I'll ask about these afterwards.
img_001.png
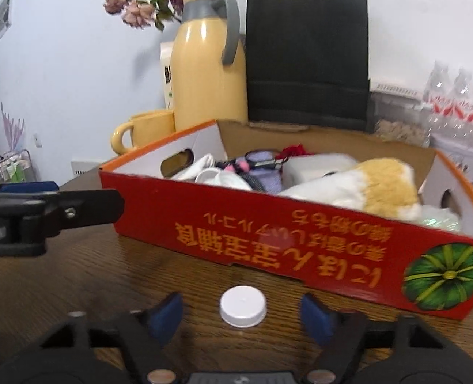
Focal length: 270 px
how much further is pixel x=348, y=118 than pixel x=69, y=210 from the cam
375 millimeters
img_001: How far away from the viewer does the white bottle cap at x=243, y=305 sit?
158 millimeters
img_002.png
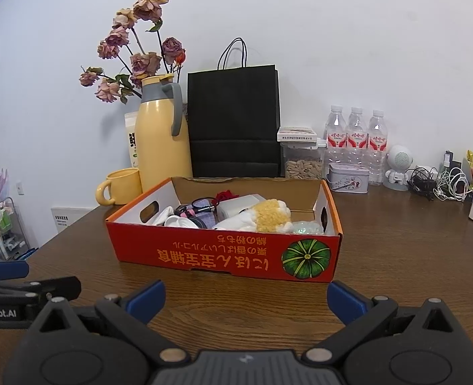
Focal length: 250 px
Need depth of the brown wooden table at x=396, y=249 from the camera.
344 millimeters
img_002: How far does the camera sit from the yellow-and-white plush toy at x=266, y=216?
316 millimeters
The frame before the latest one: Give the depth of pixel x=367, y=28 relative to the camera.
387 millimeters
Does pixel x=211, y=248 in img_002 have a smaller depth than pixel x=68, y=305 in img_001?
no
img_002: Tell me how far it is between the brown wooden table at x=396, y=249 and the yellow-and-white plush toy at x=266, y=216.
238 millimeters
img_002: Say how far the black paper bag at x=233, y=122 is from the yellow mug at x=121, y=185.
335 millimeters
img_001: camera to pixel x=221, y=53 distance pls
408 millimeters
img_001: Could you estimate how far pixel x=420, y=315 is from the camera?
143 millimeters
